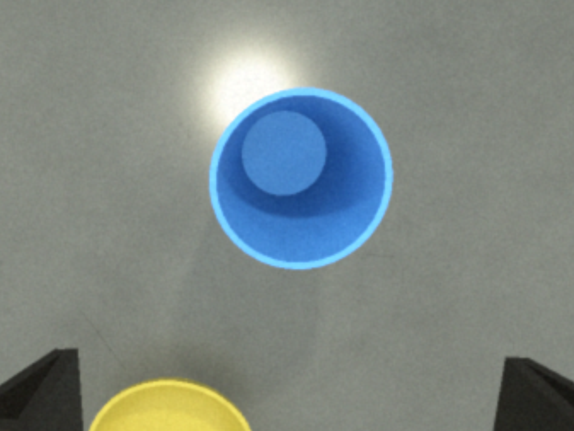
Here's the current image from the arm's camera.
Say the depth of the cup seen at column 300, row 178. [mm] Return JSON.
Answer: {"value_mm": 368}
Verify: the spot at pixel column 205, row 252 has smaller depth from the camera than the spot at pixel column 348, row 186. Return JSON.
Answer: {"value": false}
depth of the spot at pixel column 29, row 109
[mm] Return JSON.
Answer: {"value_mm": 350}
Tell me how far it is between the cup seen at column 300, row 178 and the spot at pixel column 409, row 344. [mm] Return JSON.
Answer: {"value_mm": 134}
